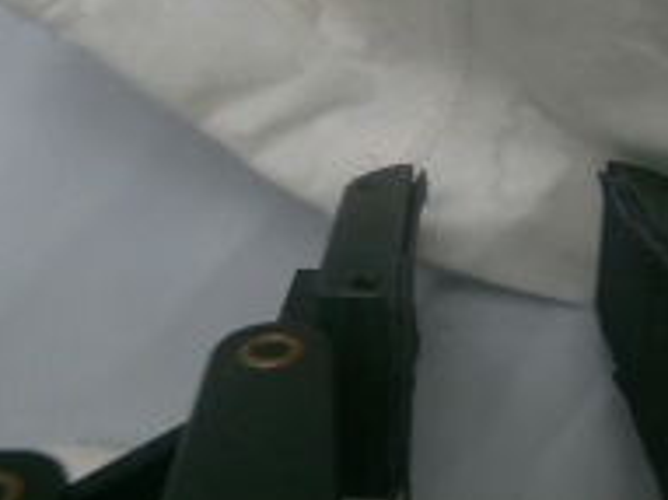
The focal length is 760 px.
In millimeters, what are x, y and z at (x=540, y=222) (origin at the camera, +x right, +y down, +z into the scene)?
(25, -3, 91)

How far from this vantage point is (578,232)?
0.297ft

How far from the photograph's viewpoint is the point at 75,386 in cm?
11.4

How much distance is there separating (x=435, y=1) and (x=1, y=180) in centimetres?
7.7

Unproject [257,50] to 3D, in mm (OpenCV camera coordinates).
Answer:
(-9, -25, 94)

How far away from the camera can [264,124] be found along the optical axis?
0.319ft

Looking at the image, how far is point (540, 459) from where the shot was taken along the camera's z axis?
0.328 feet

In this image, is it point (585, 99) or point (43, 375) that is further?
point (43, 375)

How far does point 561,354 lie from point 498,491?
0.02 m

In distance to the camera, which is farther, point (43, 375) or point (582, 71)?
point (43, 375)

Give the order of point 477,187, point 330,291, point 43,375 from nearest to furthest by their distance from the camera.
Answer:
point 330,291
point 477,187
point 43,375

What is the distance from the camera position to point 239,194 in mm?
120

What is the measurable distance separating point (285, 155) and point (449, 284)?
2.7 cm

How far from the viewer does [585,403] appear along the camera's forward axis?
4.00 inches

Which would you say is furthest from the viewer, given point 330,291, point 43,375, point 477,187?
point 43,375

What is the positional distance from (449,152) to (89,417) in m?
0.06

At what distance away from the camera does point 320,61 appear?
9.6 centimetres

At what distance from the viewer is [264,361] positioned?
0.07 meters

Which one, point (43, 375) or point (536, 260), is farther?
point (43, 375)

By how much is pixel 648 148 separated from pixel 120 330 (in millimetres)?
78

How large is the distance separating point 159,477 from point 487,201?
0.05 metres

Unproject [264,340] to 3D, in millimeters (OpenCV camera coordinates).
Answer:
(-6, 8, 71)

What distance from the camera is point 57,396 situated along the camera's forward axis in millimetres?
114
